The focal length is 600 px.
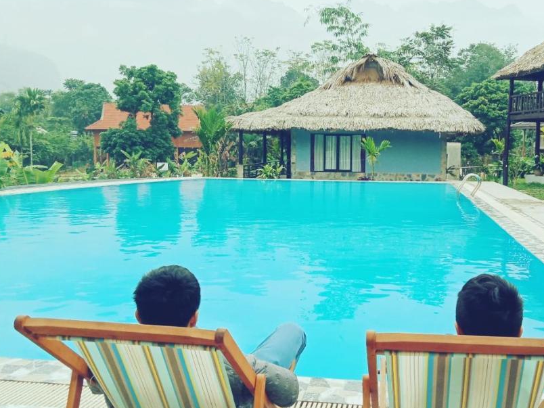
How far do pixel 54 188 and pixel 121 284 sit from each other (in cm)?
1159

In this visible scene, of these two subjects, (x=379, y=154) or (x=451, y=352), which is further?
(x=379, y=154)

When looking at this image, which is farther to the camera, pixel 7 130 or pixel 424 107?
pixel 7 130

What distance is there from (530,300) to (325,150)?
17964mm

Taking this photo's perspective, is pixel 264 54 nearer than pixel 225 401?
No

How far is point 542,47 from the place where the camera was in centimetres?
1912

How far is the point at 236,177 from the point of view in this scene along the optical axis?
22904 mm

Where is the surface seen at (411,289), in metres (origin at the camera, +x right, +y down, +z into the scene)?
(1.42, 0.88, 6.00)

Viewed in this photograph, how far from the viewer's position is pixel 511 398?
1.70m

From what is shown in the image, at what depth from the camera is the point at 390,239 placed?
28.6 feet

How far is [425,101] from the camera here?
2232 cm

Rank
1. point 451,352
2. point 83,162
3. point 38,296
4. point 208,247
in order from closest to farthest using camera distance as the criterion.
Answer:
point 451,352 < point 38,296 < point 208,247 < point 83,162

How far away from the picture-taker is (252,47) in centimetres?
4321

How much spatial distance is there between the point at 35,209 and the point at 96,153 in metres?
22.7

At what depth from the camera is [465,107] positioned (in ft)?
85.3

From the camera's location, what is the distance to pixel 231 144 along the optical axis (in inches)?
976

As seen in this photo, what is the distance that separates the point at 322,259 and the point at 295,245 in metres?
1.04

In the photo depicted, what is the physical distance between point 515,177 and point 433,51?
628 inches

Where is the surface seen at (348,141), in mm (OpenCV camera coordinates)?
(2972, -2427, 23046)

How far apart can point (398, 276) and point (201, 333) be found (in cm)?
508

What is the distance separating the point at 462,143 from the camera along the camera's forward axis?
84.1 ft

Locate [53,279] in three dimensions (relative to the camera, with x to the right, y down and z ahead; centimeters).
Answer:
(-234, 82, 670)

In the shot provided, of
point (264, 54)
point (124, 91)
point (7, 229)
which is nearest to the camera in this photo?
point (7, 229)
